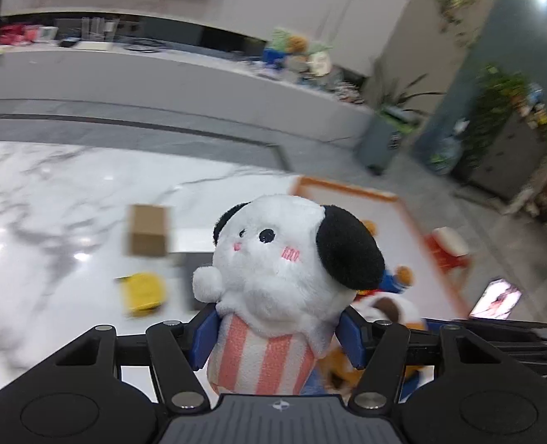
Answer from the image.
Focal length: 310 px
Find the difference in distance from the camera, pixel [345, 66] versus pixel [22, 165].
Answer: Looks like 1402 millimetres.
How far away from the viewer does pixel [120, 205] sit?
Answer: Depth: 429 millimetres.
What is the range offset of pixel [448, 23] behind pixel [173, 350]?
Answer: Around 1531 millimetres, I think.
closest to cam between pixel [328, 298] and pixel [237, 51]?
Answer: Pixel [328, 298], by the look of it.
